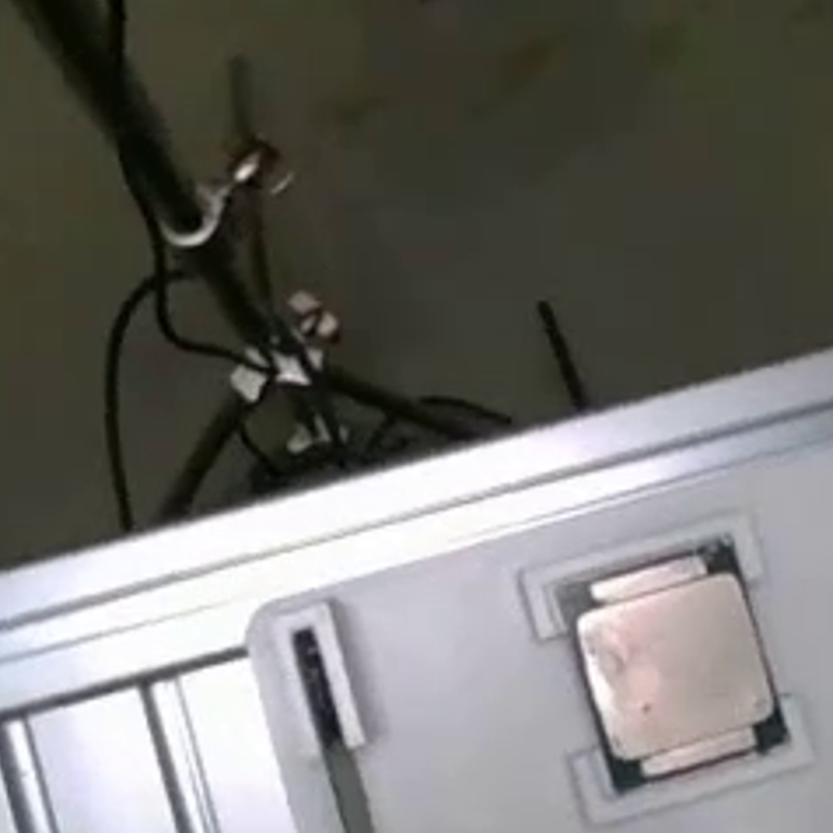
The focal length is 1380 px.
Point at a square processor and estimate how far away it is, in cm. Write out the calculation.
Location: (677, 670)
Edges: (645, 567), (702, 765)
Size in pixels = sqrt((702 - 645)**2 + (765 - 567)**2) = 206 px
Actual size ~ 5.1 cm
Distance = focal length * actual size / size in pixels = 1380 * 5.1 / 206 = 34.2 cm
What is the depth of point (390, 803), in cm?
34.7
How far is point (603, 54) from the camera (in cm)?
123.0
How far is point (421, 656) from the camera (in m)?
0.348
